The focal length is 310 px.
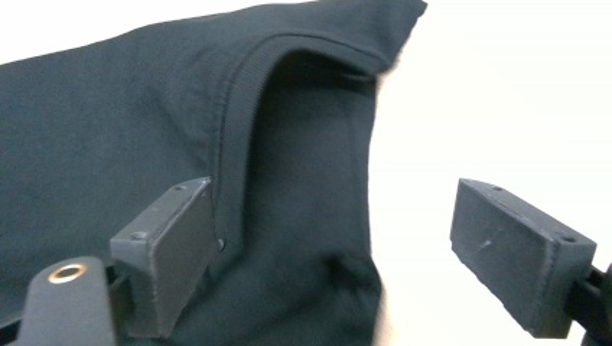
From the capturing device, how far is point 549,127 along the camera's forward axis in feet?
0.492

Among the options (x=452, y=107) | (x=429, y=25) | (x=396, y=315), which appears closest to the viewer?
(x=396, y=315)

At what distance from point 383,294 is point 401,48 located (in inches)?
5.40

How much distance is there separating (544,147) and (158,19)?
23.8cm

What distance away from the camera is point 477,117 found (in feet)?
0.511

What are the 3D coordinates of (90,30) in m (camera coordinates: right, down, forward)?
(-0.144, -0.095, 0.208)

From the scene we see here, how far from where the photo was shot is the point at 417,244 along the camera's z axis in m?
0.130

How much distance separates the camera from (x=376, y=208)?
0.141m

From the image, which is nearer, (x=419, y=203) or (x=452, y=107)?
(x=419, y=203)

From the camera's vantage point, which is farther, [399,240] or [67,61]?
[67,61]

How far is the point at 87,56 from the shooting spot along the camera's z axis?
0.647 ft

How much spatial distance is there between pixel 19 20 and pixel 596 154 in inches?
13.82

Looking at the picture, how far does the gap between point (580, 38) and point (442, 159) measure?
121 millimetres

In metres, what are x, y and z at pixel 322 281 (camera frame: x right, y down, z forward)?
(0.007, 0.045, 0.130)

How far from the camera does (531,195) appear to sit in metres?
0.135

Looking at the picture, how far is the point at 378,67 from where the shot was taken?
0.564ft

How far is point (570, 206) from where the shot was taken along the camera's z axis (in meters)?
0.132
